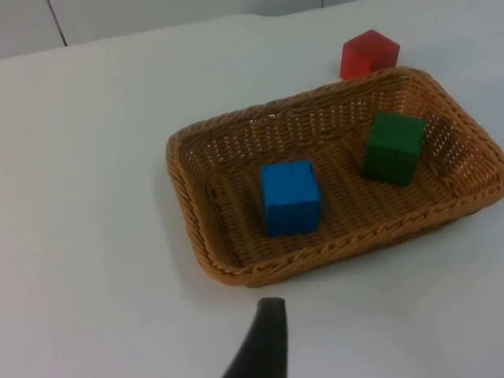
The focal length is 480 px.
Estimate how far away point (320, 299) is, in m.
0.431
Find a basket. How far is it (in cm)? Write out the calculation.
Location: (177, 182)
Edges: (184, 221), (467, 114)
Size in pixels = √((467 − 184)² + (221 − 114)²) = 303 px
Real size ≈ 29.4 cm
Distance from the camera = focal length × real size ÷ size in pixels = 480 × 29.4 ÷ 303 = 46.6 cm
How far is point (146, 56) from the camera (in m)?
0.683
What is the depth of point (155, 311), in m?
0.432
